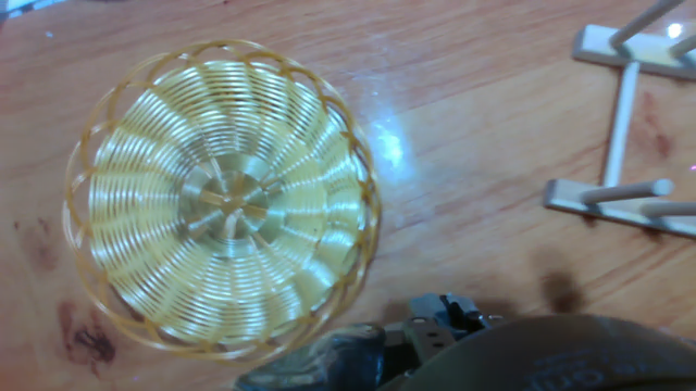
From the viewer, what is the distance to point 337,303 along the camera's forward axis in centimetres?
36.8

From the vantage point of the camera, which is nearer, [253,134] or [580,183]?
[580,183]

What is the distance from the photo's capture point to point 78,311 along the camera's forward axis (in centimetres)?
37.5

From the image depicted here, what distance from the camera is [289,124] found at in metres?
0.376

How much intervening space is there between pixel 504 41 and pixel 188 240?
280 mm

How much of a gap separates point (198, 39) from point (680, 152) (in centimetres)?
37.1

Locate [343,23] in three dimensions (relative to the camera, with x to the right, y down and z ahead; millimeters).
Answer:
(-9, -134, 376)

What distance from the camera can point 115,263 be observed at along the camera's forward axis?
0.361 m

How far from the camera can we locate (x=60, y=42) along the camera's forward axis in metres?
0.384

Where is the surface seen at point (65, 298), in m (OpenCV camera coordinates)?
(-0.220, 0.076, 0.375)

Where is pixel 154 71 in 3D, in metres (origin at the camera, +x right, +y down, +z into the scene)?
(-0.143, -0.091, 0.354)

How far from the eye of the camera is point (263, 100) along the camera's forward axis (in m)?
0.376

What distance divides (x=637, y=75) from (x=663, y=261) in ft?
0.454

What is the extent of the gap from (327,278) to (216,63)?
0.182 m

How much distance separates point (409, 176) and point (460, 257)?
0.072 meters

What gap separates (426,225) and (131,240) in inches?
8.72

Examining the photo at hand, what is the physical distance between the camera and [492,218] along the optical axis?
14.46 inches

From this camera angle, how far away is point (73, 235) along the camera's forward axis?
376 millimetres

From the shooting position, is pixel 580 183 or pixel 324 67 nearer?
pixel 580 183

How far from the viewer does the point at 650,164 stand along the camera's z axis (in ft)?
1.198
